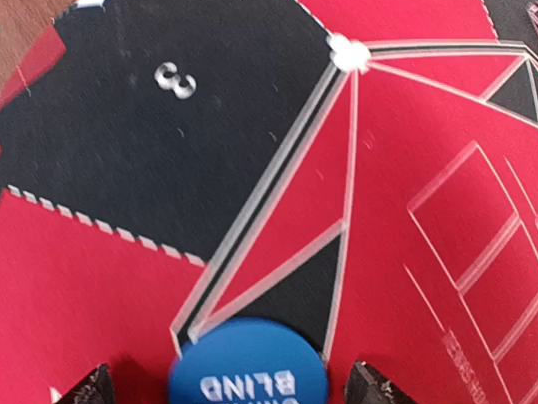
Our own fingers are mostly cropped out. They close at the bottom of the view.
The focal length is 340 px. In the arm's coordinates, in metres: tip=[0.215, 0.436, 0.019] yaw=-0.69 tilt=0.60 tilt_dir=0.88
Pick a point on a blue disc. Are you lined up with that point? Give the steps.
Blue disc: at (250, 386)
Spot straight below the gripper: (233, 387)
Offset right in the image ~ 0.005 m
Offset up in the image ~ 0.000 m
Image right, in the arm's axes = (cos(yaw), sin(yaw)) = (cos(-0.69), sin(-0.69)) = (0.771, -0.637)
Image up, in the arm's axes = (-sin(yaw), cos(yaw)) = (0.637, 0.771)
Move = offset right * image right + offset up * image up = 0.005 * (0.771, -0.637) + 0.000 * (0.637, 0.771) = (0.004, -0.003) m
New position = tip + move = (0.215, 0.436) + (0.004, -0.003) = (0.219, 0.433) m
Length of the move = sqrt(0.004**2 + (-0.003)**2) = 0.005 m
Lined up (within 0.02 m)? 0.005 < 0.02, so yes
